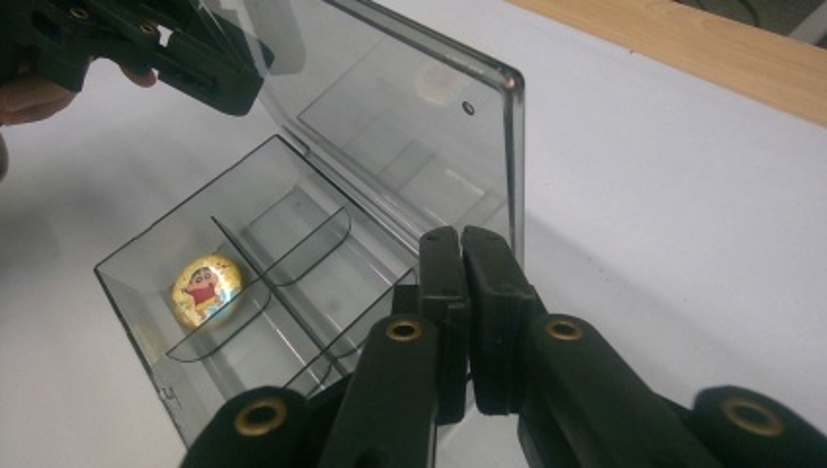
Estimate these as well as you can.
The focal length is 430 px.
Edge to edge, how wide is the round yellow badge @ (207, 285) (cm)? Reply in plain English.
The round yellow badge @ (207, 285) measures 4.3 cm across.
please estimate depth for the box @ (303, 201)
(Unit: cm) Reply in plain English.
In this image, the depth of the box @ (303, 201) is roughly 28.2 cm.
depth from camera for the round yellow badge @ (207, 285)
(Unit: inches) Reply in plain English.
The round yellow badge @ (207, 285) is at a depth of 9.6 in.
